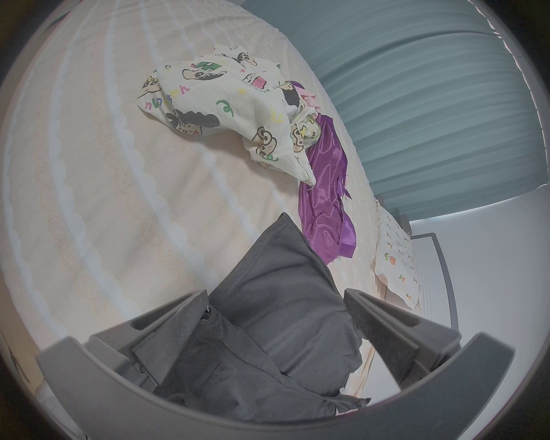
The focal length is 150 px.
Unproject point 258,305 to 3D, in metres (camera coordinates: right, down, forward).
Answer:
(-0.020, 0.103, 0.164)

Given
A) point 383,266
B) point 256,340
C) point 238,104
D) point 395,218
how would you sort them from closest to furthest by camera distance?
point 238,104, point 256,340, point 383,266, point 395,218

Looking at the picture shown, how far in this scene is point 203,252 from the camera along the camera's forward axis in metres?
0.141

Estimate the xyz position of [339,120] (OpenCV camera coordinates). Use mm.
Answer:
(429, -662, 823)

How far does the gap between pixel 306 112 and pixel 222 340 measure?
379 millimetres

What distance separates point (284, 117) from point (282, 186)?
0.114 meters

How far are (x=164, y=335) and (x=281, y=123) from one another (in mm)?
202

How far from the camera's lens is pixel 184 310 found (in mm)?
67

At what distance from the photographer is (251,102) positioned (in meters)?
0.131

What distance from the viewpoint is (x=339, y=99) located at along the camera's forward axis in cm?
103.6

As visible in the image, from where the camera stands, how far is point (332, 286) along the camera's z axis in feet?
0.926

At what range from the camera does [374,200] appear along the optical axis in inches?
37.52

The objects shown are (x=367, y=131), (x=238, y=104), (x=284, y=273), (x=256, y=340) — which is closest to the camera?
(x=238, y=104)

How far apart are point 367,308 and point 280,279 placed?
0.142 m

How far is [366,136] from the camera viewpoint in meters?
1.099

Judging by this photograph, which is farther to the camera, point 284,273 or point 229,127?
point 284,273

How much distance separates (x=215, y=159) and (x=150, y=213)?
0.323ft

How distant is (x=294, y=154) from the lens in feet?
0.775

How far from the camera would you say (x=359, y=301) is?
72mm

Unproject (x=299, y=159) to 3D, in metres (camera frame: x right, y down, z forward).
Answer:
(0.040, -0.096, 0.223)

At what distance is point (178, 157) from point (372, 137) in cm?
151.3

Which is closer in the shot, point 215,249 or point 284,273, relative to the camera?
point 215,249

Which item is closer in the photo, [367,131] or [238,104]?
[238,104]
